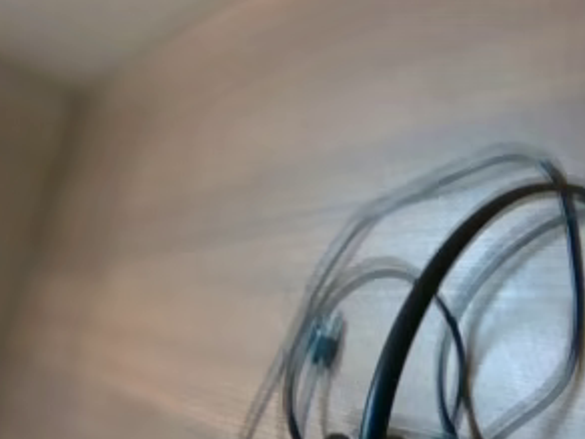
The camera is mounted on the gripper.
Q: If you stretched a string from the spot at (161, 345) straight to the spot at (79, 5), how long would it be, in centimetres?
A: It's about 40.9 cm.
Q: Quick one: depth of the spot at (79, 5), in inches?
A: 29.4 in or so.
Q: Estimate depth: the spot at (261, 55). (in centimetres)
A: That's 56.1 cm.
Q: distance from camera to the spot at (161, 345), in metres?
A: It's 0.559 m away.
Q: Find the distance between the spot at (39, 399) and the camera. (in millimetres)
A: Around 756 mm.
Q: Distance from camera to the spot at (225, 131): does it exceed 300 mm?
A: Yep
